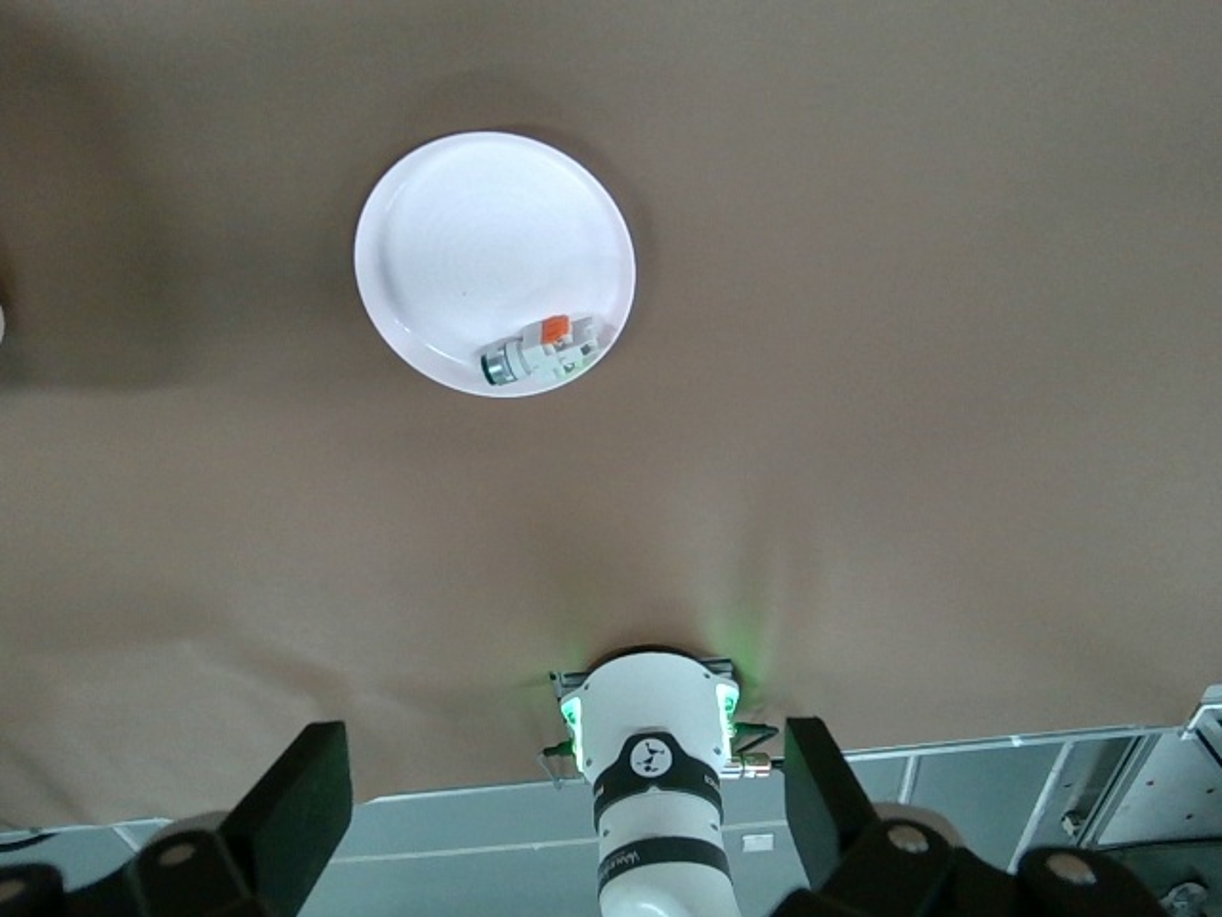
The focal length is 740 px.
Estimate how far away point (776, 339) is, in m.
0.541
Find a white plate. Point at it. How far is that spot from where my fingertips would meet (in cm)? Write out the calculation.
Where the fingertips would meet: pixel (566, 730), depth ≈ 16.4 cm
White plate: pixel (489, 234), depth ≈ 48.5 cm
Forward = object depth − fingertip depth = 48.5 − 16.4 = 32.1 cm
Right of the fingertips ≈ -7.2 cm
Down from the fingertips ≈ -20.9 cm
Total distance = √(forward² + right² + down²) = √(32.1² + (-7.2)² + (-20.9)²) = 39.0 cm
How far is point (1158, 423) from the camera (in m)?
0.599
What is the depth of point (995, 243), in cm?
50.3
